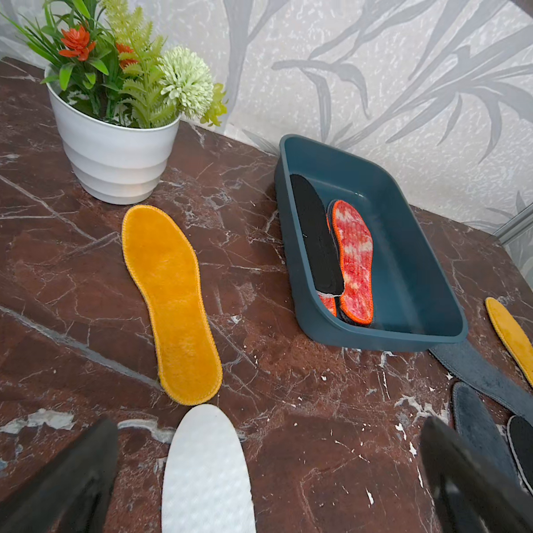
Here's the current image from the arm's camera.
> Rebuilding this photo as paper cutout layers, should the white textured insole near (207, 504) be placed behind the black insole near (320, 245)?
No
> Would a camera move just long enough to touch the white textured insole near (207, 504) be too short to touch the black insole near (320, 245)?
Yes
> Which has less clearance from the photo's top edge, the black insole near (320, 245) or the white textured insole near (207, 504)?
The black insole
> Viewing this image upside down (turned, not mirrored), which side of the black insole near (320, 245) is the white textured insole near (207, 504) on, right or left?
Right
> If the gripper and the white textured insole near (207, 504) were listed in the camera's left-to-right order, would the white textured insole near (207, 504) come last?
No
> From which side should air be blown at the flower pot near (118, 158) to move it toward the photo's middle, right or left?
Left
